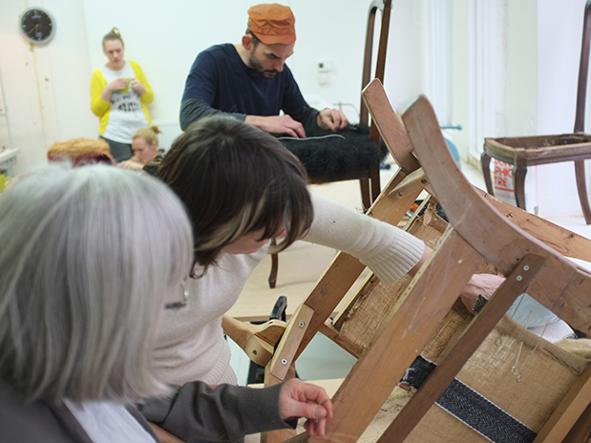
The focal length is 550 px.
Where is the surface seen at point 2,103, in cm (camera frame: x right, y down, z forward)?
(-305, -123, 576)

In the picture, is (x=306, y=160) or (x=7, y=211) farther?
(x=306, y=160)

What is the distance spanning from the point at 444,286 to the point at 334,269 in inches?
20.7

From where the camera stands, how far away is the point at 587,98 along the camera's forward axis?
3.05m

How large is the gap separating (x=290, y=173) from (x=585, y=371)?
604 mm

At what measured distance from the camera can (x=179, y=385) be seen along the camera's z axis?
3.27 ft

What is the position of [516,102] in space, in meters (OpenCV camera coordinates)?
(1.42, -0.76, 3.57)

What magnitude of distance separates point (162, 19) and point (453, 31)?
9.33 feet

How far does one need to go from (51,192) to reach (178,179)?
30 cm

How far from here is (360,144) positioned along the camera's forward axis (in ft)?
7.83

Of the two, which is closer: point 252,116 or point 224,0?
point 252,116

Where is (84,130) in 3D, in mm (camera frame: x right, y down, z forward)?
(-2238, -966, 5861)

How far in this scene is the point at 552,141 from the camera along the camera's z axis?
9.32 feet

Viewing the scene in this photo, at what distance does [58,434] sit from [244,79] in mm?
2153

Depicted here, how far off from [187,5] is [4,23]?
1.89m

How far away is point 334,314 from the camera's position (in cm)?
210

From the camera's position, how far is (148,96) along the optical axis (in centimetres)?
536

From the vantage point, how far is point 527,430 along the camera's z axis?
964 millimetres

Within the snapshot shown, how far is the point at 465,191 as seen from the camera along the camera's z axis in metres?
0.75

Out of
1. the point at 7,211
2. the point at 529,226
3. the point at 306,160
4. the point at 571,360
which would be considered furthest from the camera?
the point at 306,160

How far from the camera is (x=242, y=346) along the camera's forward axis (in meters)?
1.48

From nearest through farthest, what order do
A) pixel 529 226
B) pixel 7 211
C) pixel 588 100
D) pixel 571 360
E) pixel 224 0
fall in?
pixel 7 211 < pixel 571 360 < pixel 529 226 < pixel 588 100 < pixel 224 0

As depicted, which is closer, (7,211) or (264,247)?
(7,211)
